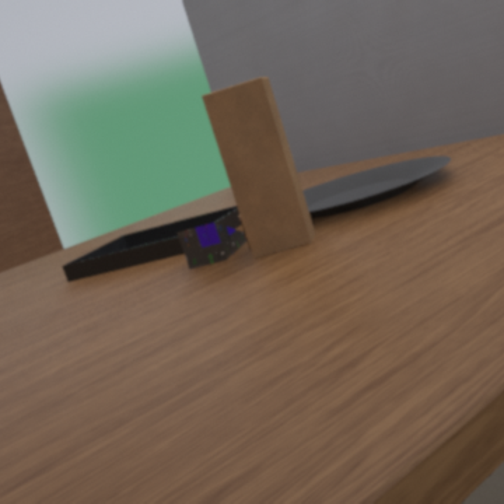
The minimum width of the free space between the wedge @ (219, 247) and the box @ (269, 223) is 0.036 m.
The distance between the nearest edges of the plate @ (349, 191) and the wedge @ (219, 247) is 0.025 m.
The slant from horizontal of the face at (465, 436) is 89°.
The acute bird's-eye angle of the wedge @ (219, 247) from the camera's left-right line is 74°.
